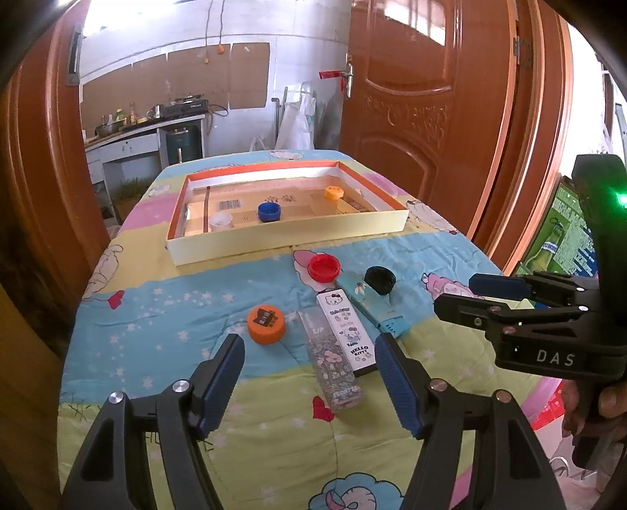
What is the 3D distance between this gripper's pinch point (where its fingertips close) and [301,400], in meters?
0.051

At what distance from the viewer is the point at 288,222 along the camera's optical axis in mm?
249

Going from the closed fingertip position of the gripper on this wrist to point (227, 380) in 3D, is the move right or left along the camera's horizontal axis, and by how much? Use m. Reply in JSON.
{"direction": "left", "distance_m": 0.035}

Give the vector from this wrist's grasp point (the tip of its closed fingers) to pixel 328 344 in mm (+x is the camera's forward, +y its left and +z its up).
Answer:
(30, -12, -13)

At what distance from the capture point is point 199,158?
1.501m

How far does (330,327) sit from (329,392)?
5.3 centimetres

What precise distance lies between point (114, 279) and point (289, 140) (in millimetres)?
1473

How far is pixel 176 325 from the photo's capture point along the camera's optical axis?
176 mm

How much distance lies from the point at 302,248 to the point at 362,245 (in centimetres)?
7.2

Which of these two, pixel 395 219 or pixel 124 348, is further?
pixel 395 219

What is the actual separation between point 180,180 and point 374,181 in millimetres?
428

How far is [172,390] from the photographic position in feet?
0.221

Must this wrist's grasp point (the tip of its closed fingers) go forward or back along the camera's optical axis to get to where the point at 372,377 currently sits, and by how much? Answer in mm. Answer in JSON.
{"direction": "forward", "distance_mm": 28}

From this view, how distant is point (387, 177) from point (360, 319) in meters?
0.819

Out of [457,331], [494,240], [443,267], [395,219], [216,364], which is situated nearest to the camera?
[216,364]

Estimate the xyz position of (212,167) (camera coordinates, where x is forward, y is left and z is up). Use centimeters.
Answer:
(51.3, 24.2, 26.0)

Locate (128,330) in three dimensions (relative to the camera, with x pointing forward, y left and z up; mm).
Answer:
(162, 161, -49)

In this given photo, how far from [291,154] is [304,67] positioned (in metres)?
1.805

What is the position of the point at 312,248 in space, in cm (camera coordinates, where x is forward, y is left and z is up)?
(26.8, -0.1, 2.9)

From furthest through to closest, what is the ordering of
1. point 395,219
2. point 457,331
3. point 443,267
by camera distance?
1. point 395,219
2. point 443,267
3. point 457,331

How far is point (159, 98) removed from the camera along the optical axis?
1313 mm

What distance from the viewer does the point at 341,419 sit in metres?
0.135

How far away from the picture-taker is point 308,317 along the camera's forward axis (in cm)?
17.8

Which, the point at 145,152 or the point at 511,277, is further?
the point at 145,152

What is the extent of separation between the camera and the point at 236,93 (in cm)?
155.9

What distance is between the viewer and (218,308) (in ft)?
0.641

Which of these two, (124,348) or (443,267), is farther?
(443,267)
